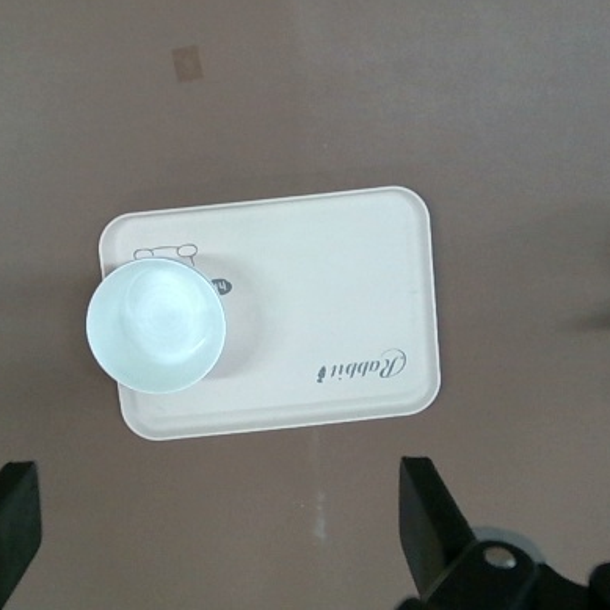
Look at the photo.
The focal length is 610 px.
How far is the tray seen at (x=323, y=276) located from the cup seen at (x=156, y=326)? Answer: 16.2 centimeters.
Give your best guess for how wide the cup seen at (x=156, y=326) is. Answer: 11.8 centimeters.
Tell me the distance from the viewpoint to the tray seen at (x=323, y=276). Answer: 57.0 centimeters.
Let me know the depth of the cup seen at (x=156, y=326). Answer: 56.0 centimeters.
